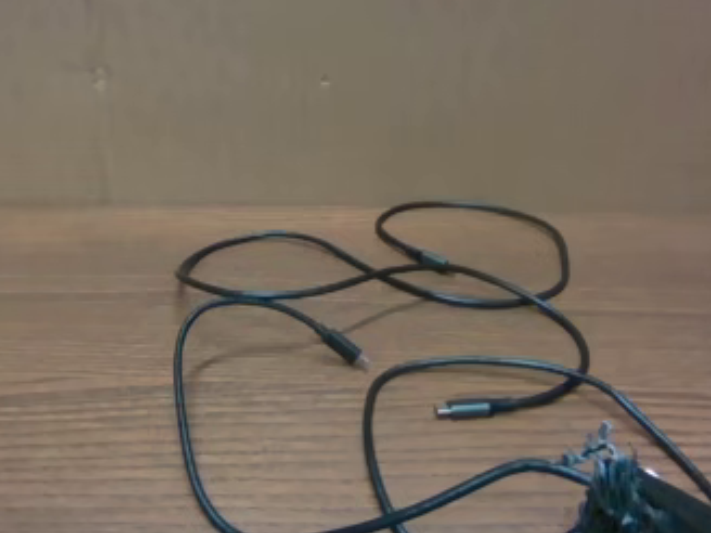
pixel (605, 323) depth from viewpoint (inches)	19
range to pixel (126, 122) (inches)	23
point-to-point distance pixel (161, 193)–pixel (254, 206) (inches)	3
